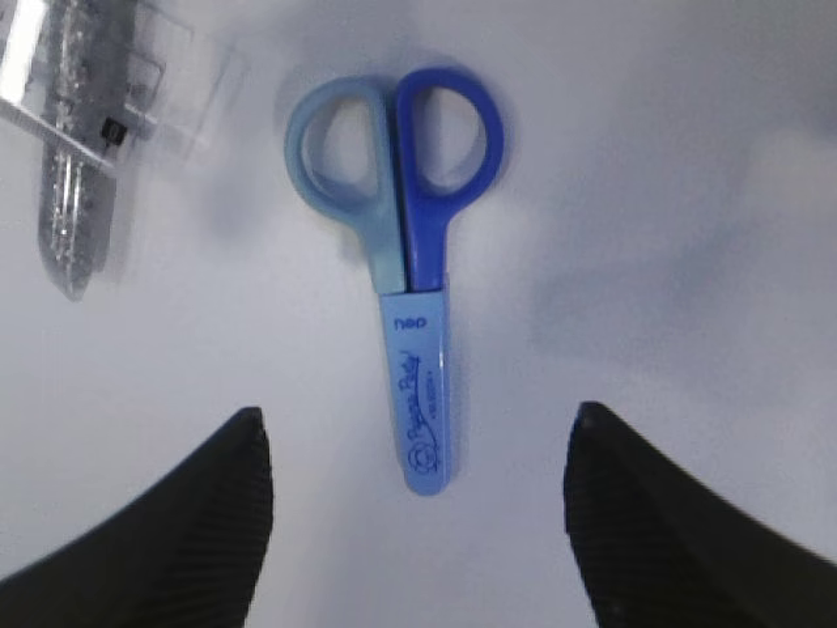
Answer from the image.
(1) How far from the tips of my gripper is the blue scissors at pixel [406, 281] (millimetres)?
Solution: 57 mm
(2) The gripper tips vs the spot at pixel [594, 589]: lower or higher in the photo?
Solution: higher
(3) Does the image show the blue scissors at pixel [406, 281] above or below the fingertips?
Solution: above
